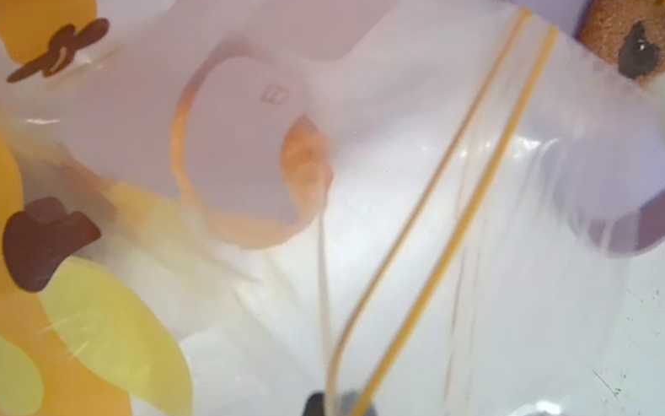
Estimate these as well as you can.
**Question:** Compute the depth of point 144,227 in camera coordinates. (in inches) Round it. Answer in JSON.
**Answer:** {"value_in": 7}

**Question:** Point 323,413 or point 96,384, which one's closer? Answer in JSON.
**Answer:** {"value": "point 323,413"}

**Question:** Please give distance of point 101,294 from point 96,384. (in inches) Round it. Answer in JSON.
**Answer:** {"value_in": 1}

